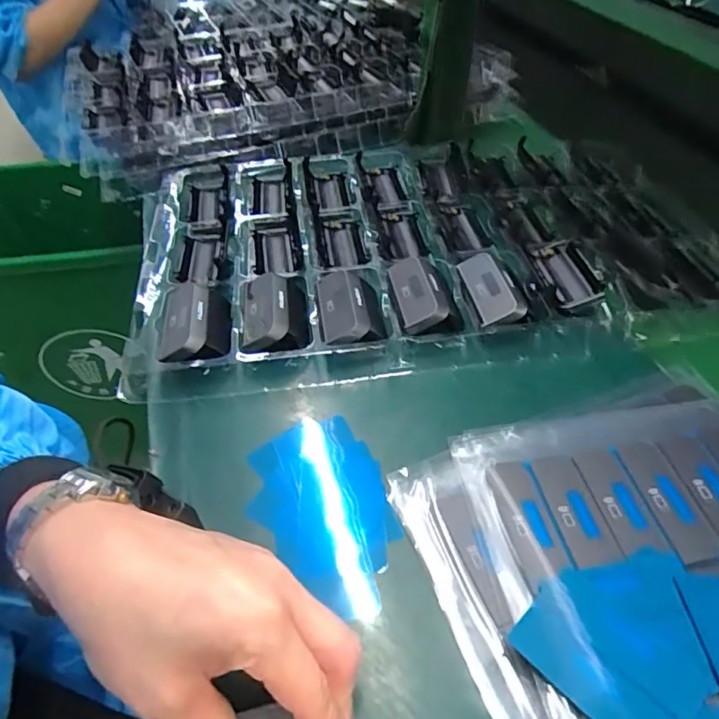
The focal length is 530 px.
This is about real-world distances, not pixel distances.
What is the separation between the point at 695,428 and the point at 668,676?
15.2 centimetres

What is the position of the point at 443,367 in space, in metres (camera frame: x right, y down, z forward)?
(0.062, 0.006, 0.393)

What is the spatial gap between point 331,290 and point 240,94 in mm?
315

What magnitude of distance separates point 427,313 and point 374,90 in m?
0.349

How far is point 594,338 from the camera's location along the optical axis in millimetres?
403

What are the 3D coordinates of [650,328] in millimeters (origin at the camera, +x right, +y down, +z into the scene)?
(221, -24, 405)

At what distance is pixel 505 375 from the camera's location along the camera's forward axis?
38.4 cm

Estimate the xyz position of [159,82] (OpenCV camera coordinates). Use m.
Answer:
(-0.248, -0.343, 0.660)

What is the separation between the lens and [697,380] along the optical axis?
367mm

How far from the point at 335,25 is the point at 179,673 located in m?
0.853

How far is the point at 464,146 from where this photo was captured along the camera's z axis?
561 millimetres

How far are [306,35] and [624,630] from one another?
788 mm

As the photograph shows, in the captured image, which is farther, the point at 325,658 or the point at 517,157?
the point at 517,157

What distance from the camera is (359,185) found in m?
0.550

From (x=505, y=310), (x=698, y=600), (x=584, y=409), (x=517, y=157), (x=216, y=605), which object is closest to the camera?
(x=216, y=605)

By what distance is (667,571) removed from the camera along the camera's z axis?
0.860 ft

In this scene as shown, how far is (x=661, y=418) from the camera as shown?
33.4 cm

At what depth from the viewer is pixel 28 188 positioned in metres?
0.978

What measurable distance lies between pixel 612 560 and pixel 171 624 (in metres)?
0.210

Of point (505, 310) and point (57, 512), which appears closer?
point (57, 512)

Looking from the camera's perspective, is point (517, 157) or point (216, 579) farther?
point (517, 157)

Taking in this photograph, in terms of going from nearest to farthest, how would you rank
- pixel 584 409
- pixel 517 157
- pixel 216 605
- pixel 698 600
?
pixel 216 605 < pixel 698 600 < pixel 584 409 < pixel 517 157

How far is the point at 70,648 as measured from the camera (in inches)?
14.38
